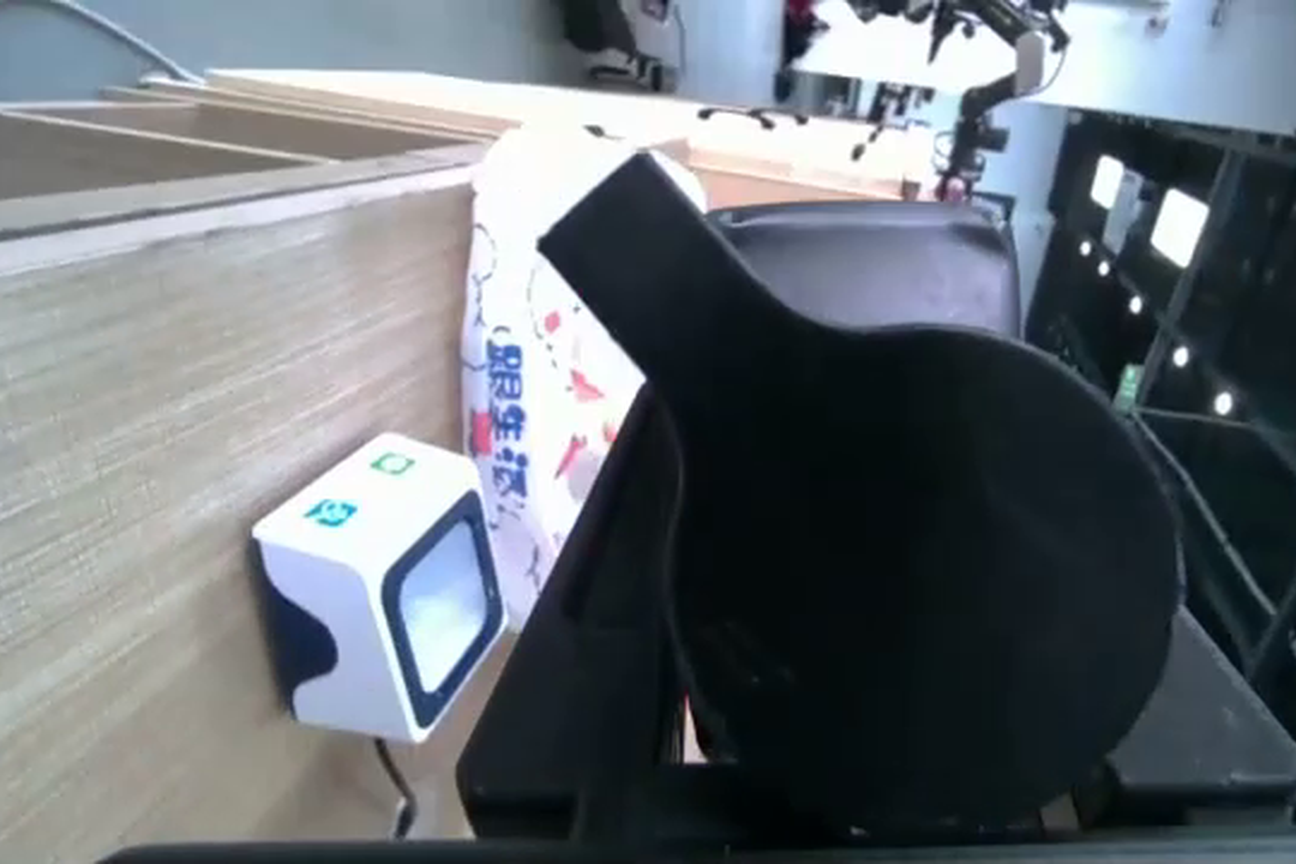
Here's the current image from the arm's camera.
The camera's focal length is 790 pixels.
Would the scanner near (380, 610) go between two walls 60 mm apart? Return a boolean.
false
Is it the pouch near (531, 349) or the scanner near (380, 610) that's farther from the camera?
The pouch is more distant.
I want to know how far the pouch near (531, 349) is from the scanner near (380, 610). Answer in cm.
My estimate is 16.8 cm.
